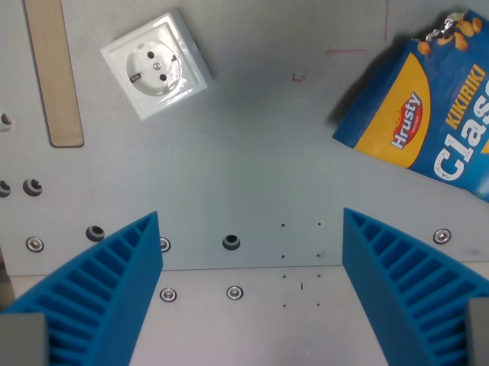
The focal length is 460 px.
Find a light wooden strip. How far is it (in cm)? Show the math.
Position in the image: (55, 68)
Endpoints: (36, 76), (72, 70)
Span in pixels = √((72 - 36)² + (76 - 70)²) = 36 px
True span ≈ 3.6 cm
Distance from the camera = focal length · true span / span in pixels = 460 · 3.6 / 36 = 46.0 cm
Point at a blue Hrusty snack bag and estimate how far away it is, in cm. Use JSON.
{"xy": [429, 106], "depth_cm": 42.1}
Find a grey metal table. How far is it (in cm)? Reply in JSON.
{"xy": [260, 137], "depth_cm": 49.2}
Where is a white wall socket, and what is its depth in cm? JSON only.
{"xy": [157, 65], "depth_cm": 41.4}
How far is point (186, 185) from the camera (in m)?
0.517
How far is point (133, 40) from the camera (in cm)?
40.0
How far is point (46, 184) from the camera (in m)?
0.516
